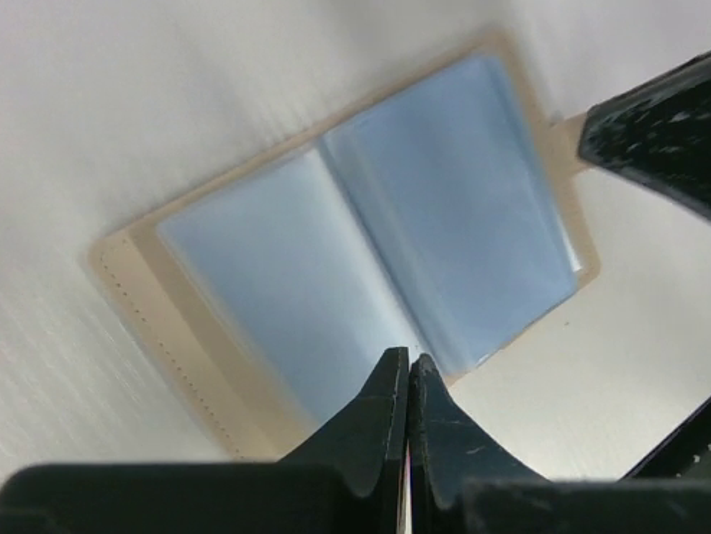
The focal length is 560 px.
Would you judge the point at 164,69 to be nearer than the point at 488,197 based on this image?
Yes

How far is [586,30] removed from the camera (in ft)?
0.714

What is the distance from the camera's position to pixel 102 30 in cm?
16.6

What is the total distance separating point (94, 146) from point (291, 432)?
4.17 inches

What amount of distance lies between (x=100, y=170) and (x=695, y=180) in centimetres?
16.0

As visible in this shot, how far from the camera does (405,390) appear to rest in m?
0.113

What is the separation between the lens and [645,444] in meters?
0.245

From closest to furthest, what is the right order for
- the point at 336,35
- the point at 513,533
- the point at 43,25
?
1. the point at 513,533
2. the point at 43,25
3. the point at 336,35

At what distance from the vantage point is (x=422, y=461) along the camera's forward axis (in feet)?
0.255

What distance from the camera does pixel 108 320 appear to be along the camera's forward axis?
17.0cm

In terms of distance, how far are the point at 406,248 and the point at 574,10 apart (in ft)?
0.383

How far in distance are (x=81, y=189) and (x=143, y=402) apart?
0.065 meters

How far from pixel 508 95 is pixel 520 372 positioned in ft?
0.350

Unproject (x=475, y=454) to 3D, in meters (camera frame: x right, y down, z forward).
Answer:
(0.018, 0.028, 0.080)

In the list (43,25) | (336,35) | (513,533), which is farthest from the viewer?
(336,35)

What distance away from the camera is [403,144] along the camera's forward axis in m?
0.192

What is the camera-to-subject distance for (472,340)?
0.208 meters

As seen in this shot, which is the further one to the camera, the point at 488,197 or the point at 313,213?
the point at 488,197

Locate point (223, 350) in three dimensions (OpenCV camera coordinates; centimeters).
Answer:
(-4.1, 2.6, 18.0)

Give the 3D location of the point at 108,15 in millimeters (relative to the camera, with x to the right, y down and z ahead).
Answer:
(-69, -70, 166)

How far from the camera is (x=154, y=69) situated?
0.559 feet

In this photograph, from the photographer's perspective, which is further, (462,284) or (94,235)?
(462,284)
